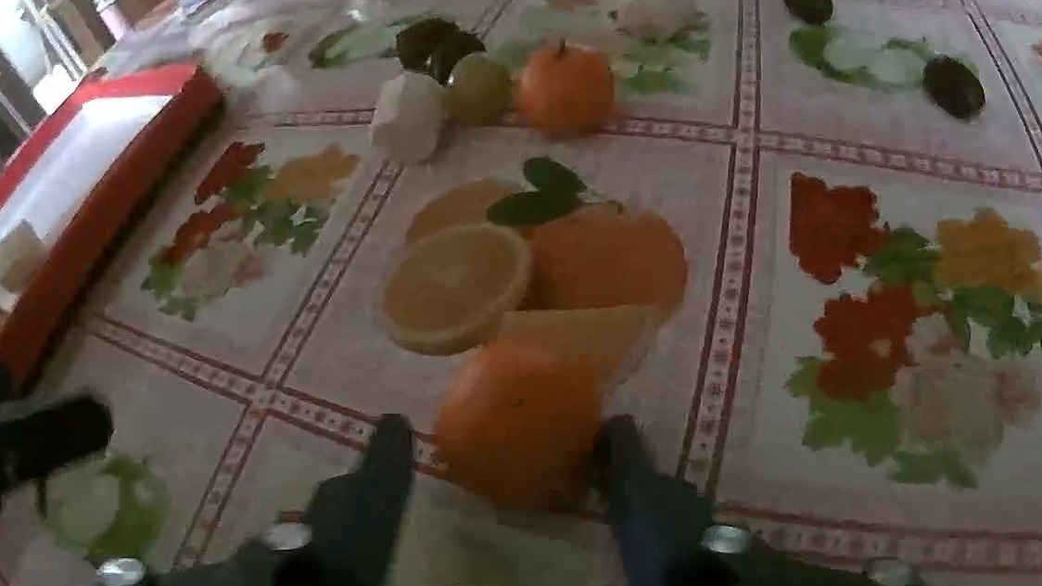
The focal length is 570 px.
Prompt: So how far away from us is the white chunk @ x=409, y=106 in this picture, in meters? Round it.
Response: 0.19 m

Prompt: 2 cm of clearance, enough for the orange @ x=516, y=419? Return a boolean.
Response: False

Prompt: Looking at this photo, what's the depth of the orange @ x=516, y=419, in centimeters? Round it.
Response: 11 cm

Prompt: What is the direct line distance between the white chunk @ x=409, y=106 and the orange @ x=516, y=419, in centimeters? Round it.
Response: 12 cm

